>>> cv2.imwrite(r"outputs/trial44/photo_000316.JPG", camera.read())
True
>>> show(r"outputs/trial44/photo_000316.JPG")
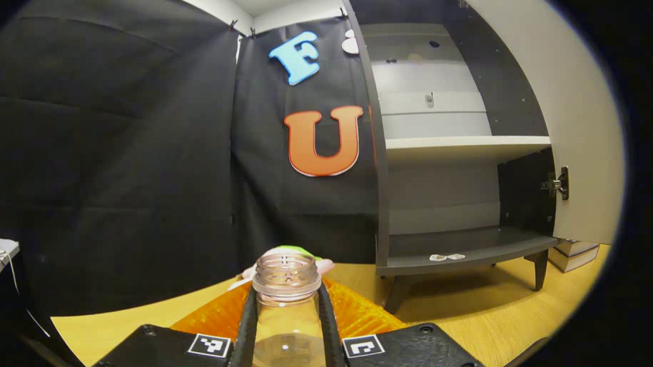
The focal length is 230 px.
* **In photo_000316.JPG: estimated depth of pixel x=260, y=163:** 84.4 cm
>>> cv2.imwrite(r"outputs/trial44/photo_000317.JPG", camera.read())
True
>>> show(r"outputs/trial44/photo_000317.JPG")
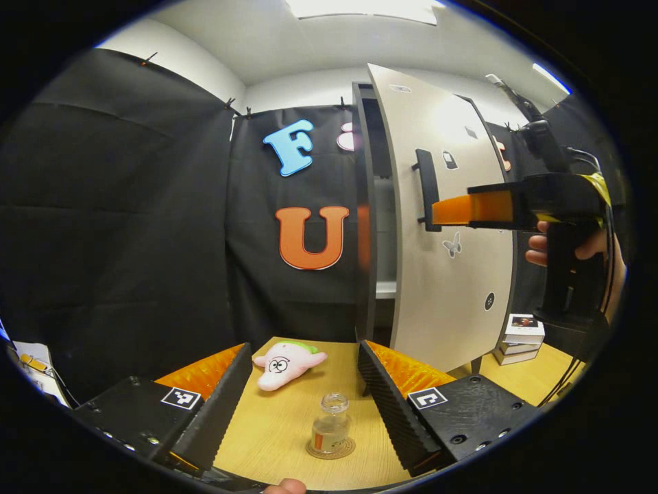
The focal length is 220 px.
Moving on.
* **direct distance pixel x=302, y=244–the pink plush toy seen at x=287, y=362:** 52.6 cm
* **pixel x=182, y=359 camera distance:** 62.1 cm
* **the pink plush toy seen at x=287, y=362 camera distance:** 50.2 cm
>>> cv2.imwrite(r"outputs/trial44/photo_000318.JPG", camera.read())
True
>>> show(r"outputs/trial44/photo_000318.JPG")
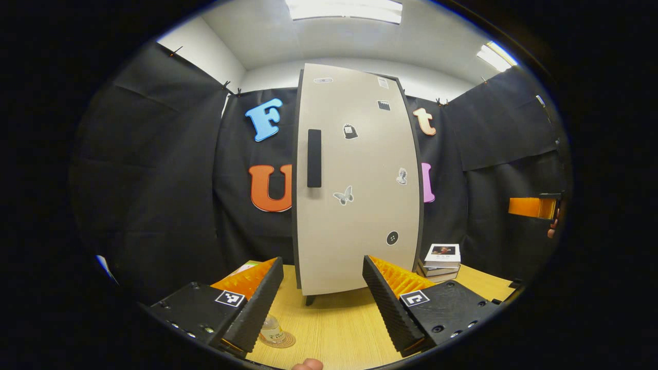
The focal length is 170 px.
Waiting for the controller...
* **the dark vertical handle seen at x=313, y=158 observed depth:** 34.9 cm
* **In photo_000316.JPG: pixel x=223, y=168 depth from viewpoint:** 81.0 cm
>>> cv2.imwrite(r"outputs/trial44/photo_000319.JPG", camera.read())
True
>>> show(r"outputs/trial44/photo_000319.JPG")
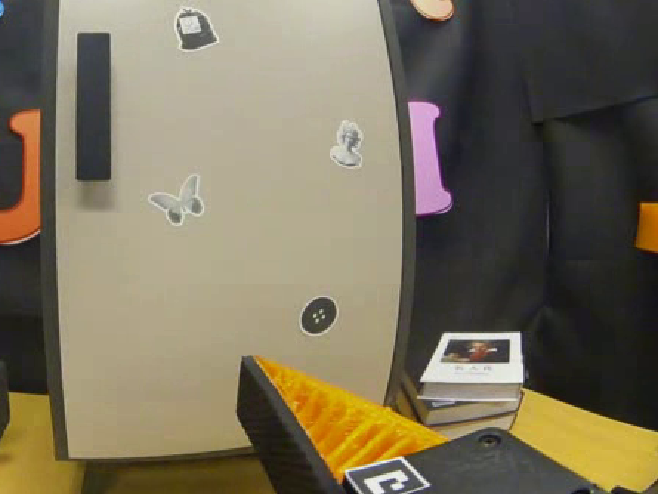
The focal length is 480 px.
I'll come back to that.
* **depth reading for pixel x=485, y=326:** 130.5 cm
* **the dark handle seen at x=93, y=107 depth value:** 35.9 cm
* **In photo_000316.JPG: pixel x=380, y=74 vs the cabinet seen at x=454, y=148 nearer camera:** the cabinet seen at x=454, y=148
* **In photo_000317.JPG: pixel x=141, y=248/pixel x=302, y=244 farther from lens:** pixel x=302, y=244
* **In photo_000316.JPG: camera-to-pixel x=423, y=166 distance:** 48.6 cm
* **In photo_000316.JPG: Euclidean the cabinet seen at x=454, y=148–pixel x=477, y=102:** 38.6 cm
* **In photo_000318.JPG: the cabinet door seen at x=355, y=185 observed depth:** 37.7 cm
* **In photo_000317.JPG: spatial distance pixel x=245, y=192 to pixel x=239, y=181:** 7.3 cm
